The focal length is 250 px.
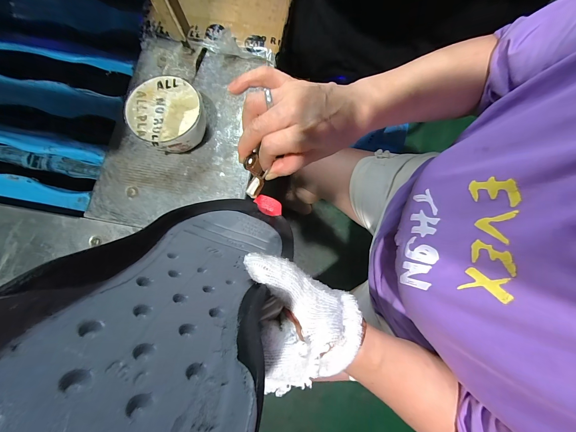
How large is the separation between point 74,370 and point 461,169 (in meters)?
0.310

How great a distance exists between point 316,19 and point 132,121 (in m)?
0.391

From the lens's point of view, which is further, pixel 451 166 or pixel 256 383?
pixel 451 166

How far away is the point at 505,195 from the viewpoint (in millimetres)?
209

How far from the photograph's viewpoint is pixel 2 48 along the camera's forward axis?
513mm

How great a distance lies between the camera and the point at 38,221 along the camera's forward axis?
15.29 inches

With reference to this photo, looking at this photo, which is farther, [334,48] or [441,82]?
[334,48]

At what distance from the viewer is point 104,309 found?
0.346 feet

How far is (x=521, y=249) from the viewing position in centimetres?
18.7

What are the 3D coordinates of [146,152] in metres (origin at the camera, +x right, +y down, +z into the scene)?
(-0.230, -0.103, 0.407)

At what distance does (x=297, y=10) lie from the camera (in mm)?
492

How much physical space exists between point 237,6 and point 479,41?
0.395 m

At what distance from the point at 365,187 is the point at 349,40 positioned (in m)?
0.283

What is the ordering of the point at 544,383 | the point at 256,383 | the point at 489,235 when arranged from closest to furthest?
the point at 256,383 < the point at 544,383 < the point at 489,235

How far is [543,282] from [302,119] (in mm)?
209

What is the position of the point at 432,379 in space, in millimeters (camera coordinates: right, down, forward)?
(137, 156, 239)

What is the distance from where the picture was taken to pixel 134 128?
13.80 inches

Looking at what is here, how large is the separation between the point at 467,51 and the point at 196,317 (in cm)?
36.8

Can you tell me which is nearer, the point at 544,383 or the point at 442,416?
the point at 544,383

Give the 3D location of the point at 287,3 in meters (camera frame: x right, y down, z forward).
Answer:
(-0.002, -0.384, 0.452)

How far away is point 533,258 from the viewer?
0.179 metres

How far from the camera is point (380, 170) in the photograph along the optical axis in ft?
1.687

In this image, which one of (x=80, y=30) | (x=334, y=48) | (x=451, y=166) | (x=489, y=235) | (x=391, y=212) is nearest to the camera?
(x=489, y=235)
